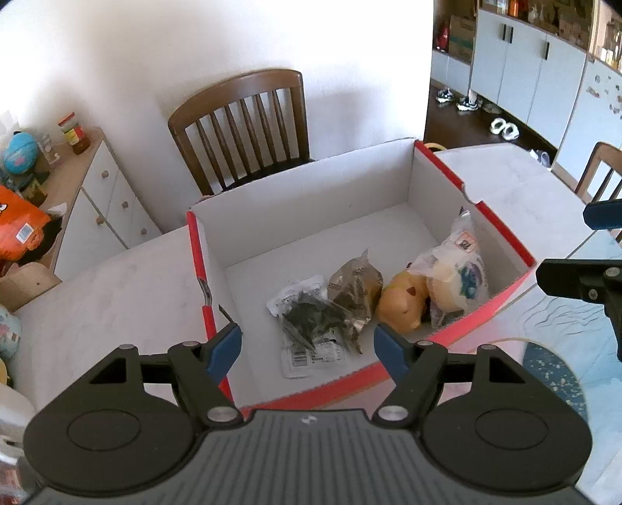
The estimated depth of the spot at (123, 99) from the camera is 27 inches.
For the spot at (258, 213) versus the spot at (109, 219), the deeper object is the spot at (109, 219).
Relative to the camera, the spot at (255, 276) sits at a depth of 14 inches.
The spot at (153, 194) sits 39 inches from the camera.
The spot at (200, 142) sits 33 inches from the camera.
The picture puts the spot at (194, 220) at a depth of 11 inches.
